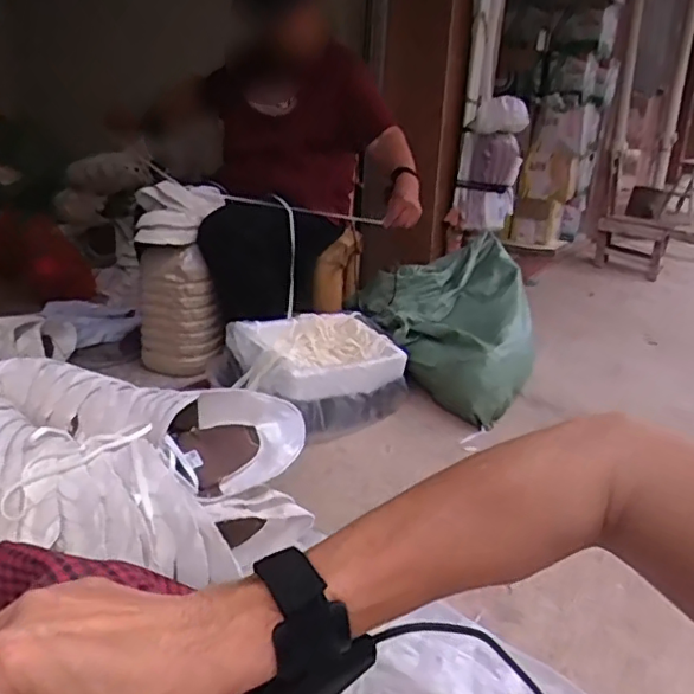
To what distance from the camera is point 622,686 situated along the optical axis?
0.986 m

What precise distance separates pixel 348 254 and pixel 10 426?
110.4cm

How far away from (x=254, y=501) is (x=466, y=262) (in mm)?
1079

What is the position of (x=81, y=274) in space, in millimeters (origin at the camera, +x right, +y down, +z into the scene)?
(-829, -227, 2099)

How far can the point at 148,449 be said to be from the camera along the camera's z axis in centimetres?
85.5

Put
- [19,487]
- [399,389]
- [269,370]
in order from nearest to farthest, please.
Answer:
[19,487] < [269,370] < [399,389]

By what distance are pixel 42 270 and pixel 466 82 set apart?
136.5 centimetres

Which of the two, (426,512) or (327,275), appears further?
(327,275)

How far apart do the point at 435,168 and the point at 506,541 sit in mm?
1759

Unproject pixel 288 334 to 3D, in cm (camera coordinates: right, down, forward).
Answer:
(-13.5, -2.9, 154.7)

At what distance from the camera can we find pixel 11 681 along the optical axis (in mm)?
271

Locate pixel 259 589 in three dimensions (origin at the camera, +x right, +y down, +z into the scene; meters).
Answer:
(-0.041, 0.113, 0.315)

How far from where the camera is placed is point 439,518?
32.4cm

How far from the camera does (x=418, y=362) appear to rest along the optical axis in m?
1.609

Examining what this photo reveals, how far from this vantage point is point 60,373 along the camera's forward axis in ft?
3.168

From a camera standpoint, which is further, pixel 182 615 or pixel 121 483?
pixel 121 483

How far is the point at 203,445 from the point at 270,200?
0.744m

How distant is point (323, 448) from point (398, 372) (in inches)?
10.32

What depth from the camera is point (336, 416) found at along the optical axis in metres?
1.439

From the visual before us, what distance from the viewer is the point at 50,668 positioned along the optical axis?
10.88 inches

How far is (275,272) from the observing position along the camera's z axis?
5.311 ft

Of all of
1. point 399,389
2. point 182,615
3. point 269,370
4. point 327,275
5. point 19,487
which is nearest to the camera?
point 182,615

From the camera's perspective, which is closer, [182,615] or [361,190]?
[182,615]
